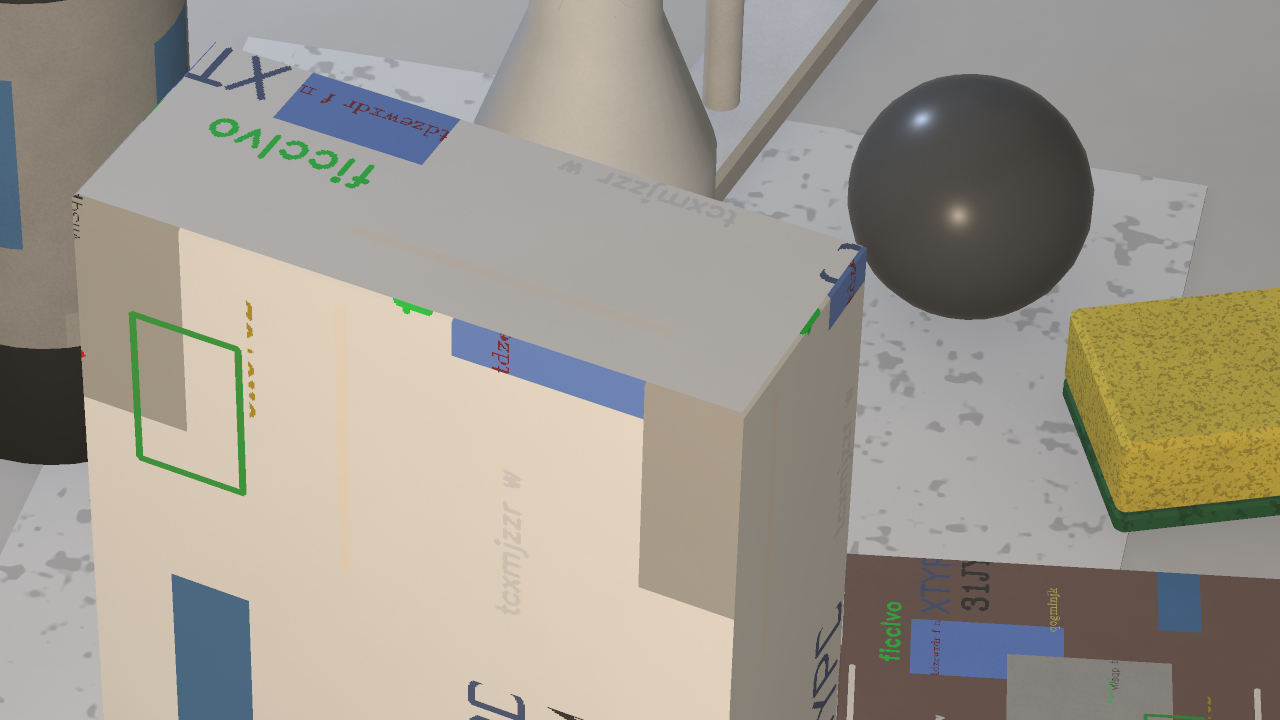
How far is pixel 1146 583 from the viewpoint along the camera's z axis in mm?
1280

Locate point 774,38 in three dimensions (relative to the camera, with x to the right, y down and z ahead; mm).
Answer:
(39, -93, 1484)

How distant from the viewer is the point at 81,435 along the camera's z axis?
4.421ft

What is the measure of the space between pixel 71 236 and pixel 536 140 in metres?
0.153

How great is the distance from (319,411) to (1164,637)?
261mm

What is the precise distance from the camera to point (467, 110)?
1474 millimetres

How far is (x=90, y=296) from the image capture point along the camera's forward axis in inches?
43.91

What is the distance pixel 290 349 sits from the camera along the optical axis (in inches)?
43.19

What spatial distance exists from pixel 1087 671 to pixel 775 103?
26.4 cm

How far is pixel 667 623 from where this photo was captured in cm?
109.5

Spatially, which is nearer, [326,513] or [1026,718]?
[326,513]

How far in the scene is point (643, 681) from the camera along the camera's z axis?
1.109m

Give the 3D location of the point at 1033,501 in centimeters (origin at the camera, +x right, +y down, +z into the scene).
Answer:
(10.3, 3.7, 135.1)

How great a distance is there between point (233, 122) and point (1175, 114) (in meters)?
0.437

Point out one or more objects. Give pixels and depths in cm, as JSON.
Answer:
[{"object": "ball", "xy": [970, 196], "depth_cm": 136.2}]

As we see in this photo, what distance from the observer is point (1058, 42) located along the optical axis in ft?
4.946

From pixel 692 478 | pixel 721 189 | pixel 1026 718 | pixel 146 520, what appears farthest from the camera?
pixel 721 189

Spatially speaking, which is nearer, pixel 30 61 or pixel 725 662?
pixel 725 662
